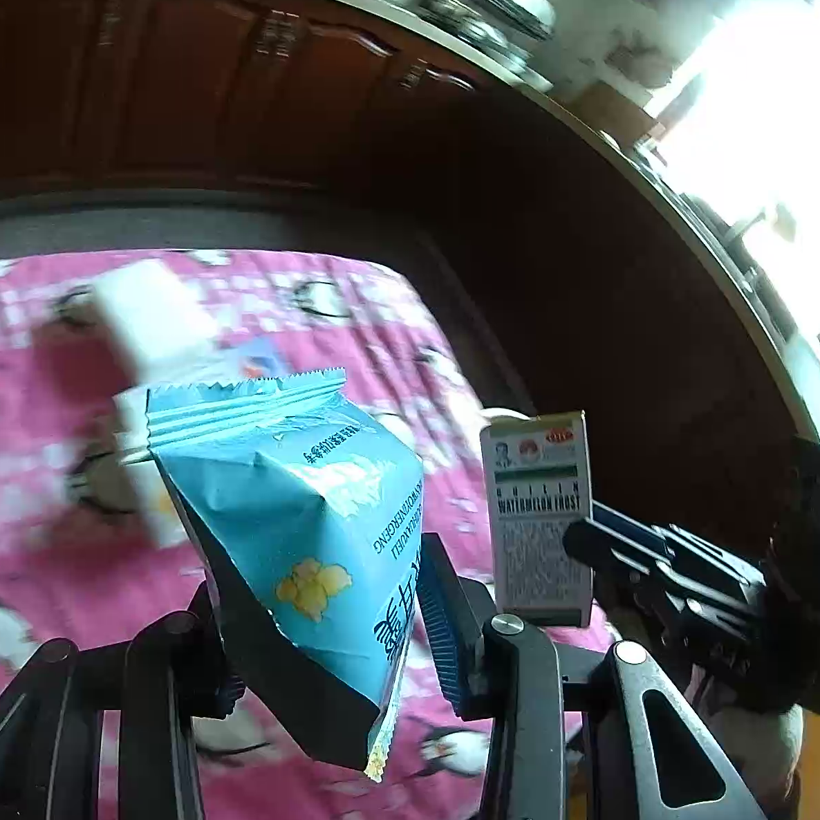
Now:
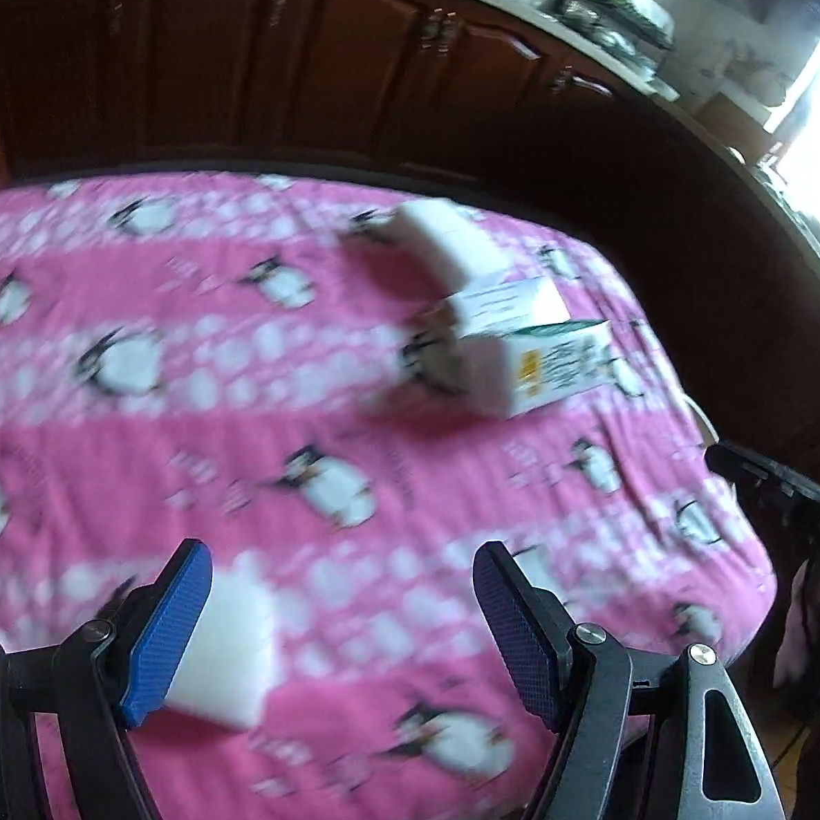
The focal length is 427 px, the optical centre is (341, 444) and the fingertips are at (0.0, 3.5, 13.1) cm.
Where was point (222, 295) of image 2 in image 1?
out of view
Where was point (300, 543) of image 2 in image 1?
out of view
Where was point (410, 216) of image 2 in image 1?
[100, 294]
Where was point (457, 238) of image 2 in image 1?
[139, 318]
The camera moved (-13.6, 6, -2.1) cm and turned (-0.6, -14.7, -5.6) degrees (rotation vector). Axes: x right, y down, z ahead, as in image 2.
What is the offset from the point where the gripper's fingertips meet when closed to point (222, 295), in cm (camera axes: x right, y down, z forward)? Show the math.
In image 1: out of view, so can't triangulate
Depth ≈ 24.9 cm
Right of the camera ≈ -7.5 cm
Down from the camera ≈ -9.3 cm
From the fingertips = (right, down, depth) - fingertips = (-7.5, -9.3, 24.9) - (0.0, 3.5, 13.1) = (-7.5, -12.8, 11.8) cm
Between the fingers? no
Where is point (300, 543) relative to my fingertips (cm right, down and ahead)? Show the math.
In image 1: out of view, so can't triangulate
Depth ≈ 19.8 cm
Right of the camera = (x - centre x) × depth / focal length = (300 - 341) × 19.8 / 427 = -1.9 cm
Down from the camera = (y - centre y) × depth / focal length = (543 - 444) × 19.8 / 427 = 4.6 cm
From the fingertips = (right, down, depth) - fingertips = (-1.9, 4.6, 19.8) - (0.0, 3.5, 13.1) = (-1.9, 1.1, 6.7) cm
Between the fingers? no
